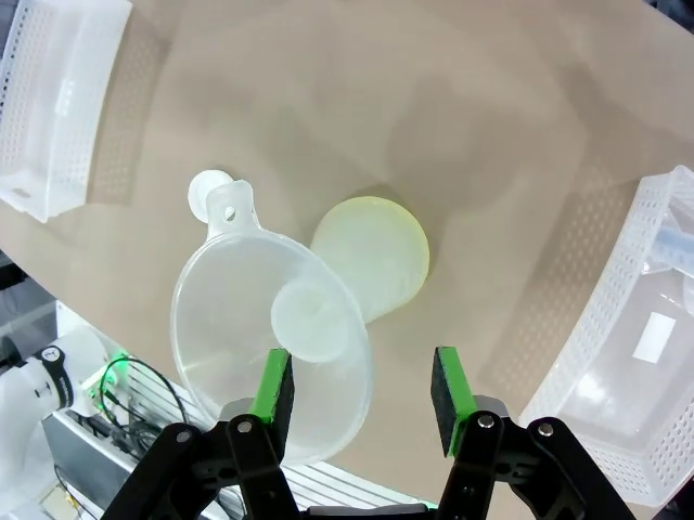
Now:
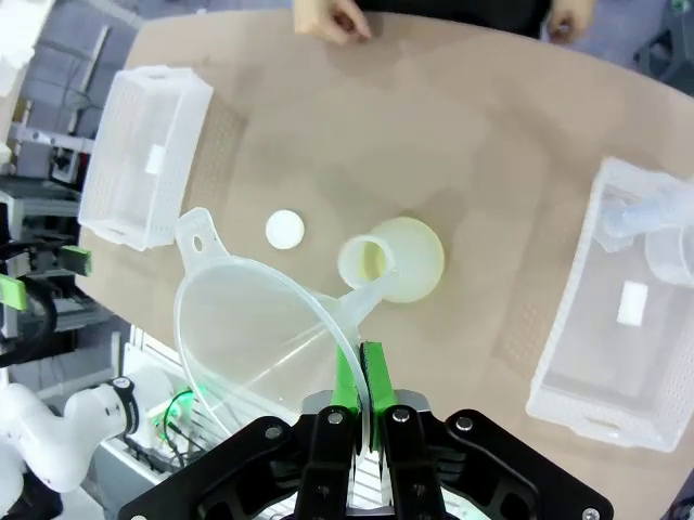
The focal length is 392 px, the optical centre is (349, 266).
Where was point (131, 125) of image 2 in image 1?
[42, 53]
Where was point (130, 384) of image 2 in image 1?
[60, 354]
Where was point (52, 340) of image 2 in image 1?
[3, 274]
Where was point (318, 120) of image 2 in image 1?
[263, 44]
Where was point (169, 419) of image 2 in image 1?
[106, 387]
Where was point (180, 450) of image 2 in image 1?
[120, 421]
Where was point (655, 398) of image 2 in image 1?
[652, 438]
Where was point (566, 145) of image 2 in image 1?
[614, 122]
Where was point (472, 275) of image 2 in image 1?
[463, 282]
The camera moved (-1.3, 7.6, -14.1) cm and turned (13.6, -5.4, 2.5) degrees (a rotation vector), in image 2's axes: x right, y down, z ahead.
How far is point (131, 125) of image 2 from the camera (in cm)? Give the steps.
Match in image 1: (42, 53)
Lens distortion: too large to triangulate
Estimated depth ≈ 62.8 cm
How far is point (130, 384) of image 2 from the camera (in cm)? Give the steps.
Match in image 1: (60, 354)
Lens distortion: too large to triangulate
Estimated depth ≈ 70.1 cm
